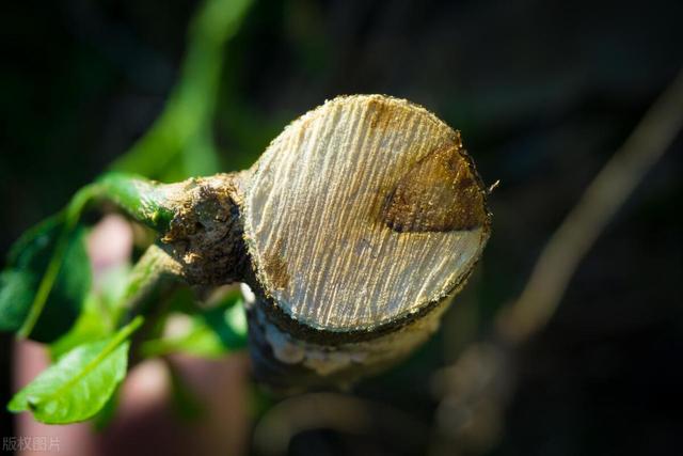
**From this vantage point, how far off is the green leaf @ x=78, y=381? I need it in inches.**
~7.5 inches

**How far apart, point to point, are the green leaf @ x=78, y=381 and the knot on branch @ x=207, y=230? I need it in inches.**
~1.7 inches

**Compute the depth of the knot on branch @ x=207, y=230 in camera coordinates. I need it in inches.**
~6.7 inches

**How broad is the green leaf @ x=78, y=381? I need it in inches.**
~0.4 inches

**Can you estimate how wide the knot on branch @ x=207, y=230 actually is? I need it in inches.**
~0.5 inches

**wondering how long the green leaf @ x=78, y=381 is
I need it in inches.**
~1.1 inches

**If you measured the knot on branch @ x=207, y=230 with a tape, what would you get along its longest side? I need it in inches.**
~0.7 inches

